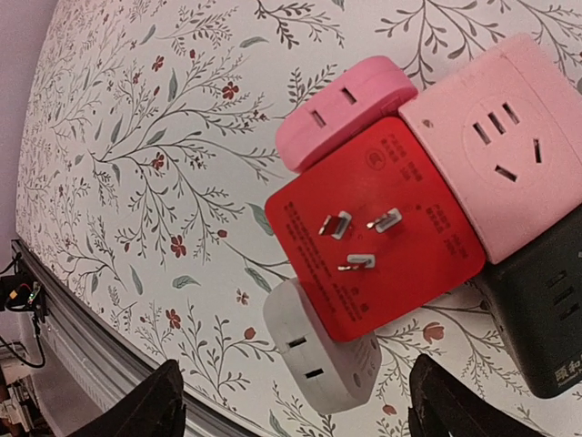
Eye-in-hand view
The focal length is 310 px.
how wide is the pink adapter seen at (341, 114), more than 30 millimetres? Return a boolean.
false

Using depth, how far is the black block seen at (545, 319) from the pink cube socket seen at (505, 147)?
~56 millimetres

Estimate how far the pink adapter seen at (341, 114) lies from the white adapter seen at (323, 350) in the physical scene.
~78 millimetres

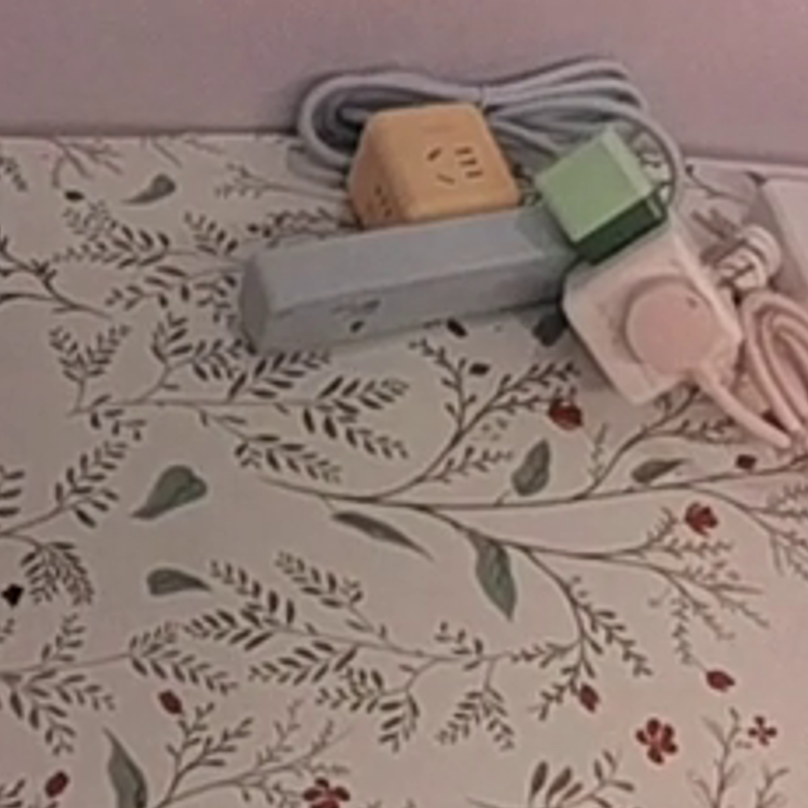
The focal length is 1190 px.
how wide is the yellow cube seen at (428, 162), more than 90 millimetres? Return a boolean.
false

Using depth, how far is the yellow cube seen at (428, 162) from the blue-grey power strip seen at (404, 274)?
~57 millimetres

Estimate how far the white plug seen at (655, 309) lies from the green cube seen at (599, 194) in the physical scene.
~58 millimetres

